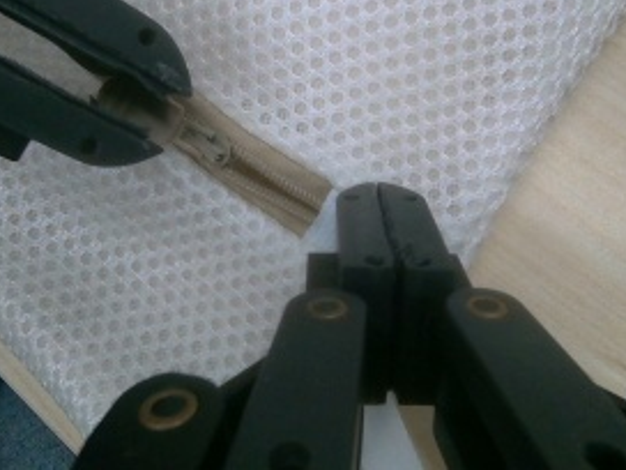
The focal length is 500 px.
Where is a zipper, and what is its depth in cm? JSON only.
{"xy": [187, 125], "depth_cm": 11.3}
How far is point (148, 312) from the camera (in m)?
0.114
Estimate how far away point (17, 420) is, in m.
0.196
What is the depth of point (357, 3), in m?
0.116
